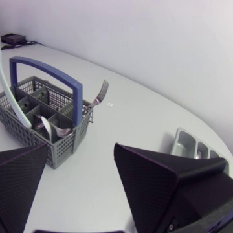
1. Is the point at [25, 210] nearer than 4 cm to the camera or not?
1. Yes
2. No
2.
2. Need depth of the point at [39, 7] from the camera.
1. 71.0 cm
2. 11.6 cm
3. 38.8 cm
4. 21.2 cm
1.
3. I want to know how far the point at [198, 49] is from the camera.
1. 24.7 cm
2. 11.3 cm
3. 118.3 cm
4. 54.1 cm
4.
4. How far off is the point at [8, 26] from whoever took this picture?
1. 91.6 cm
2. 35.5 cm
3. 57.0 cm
1.
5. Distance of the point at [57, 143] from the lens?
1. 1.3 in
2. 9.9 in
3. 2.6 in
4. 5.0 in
2.
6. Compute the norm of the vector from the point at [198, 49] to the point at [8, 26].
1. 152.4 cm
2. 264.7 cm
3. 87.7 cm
1.
